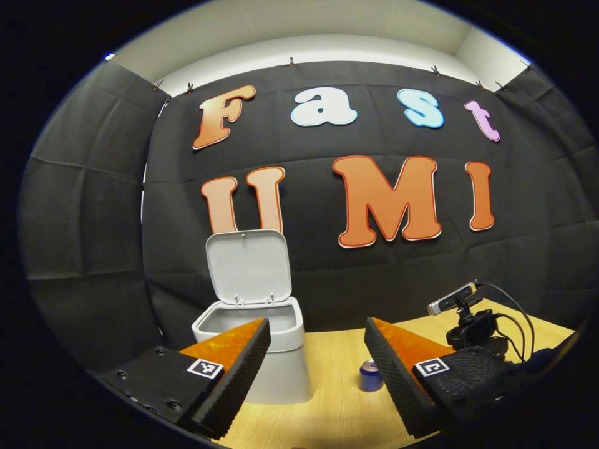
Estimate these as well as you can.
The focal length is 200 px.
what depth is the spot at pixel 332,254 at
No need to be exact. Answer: Approx. 25 inches
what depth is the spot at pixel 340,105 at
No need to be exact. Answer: Approx. 24 inches
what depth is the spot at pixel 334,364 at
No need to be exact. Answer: Approx. 19 inches
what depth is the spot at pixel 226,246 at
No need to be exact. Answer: Approx. 19 inches
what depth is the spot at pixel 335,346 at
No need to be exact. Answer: Approx. 24 inches
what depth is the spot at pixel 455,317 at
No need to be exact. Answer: Approx. 22 inches
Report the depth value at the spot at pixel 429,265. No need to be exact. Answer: Approx. 24 inches
